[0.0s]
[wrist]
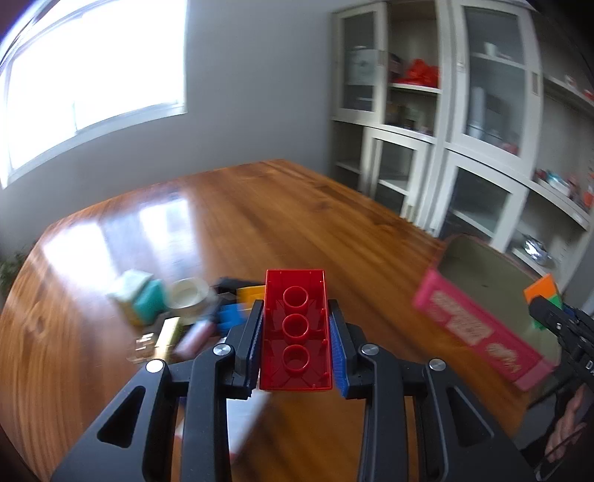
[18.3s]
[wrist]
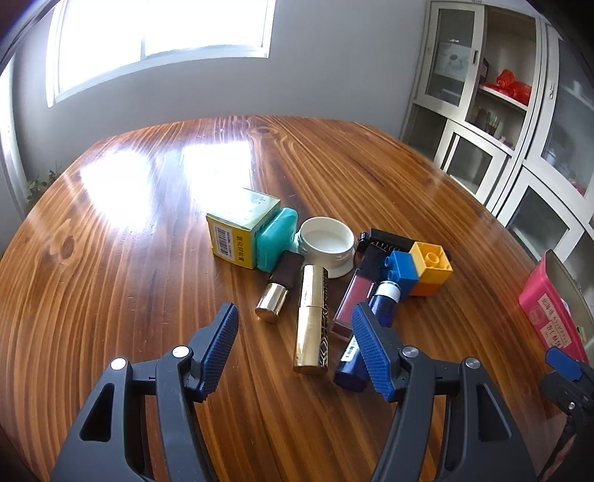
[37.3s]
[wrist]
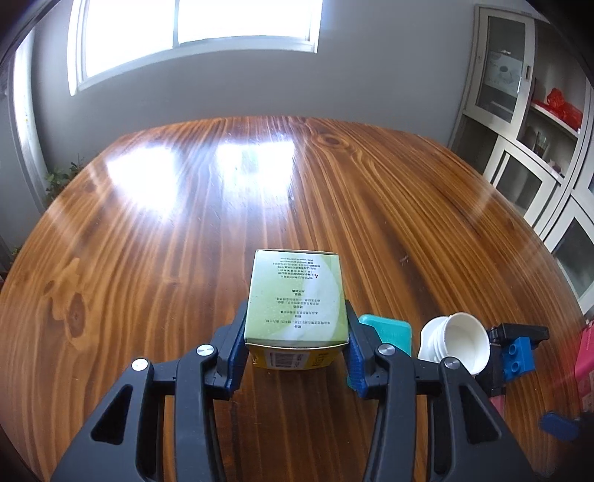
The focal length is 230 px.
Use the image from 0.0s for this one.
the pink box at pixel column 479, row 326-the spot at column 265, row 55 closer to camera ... the pink box at pixel column 479, row 326
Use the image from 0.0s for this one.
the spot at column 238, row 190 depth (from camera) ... 580 mm
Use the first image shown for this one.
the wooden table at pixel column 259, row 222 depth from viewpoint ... 440 mm
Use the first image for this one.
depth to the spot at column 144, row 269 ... 314 mm
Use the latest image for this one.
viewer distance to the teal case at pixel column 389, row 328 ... 130 mm
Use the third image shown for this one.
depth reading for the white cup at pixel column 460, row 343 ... 120 mm
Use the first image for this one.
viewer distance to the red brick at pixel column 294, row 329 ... 107 mm
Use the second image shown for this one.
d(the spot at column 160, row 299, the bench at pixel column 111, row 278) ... 64 mm
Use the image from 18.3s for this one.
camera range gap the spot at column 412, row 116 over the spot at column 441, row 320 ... 1044 mm
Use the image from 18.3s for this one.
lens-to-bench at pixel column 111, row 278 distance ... 164 mm
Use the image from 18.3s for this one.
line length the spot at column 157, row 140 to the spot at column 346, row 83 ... 1111 mm
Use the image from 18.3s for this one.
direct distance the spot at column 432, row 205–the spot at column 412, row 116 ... 1348 mm
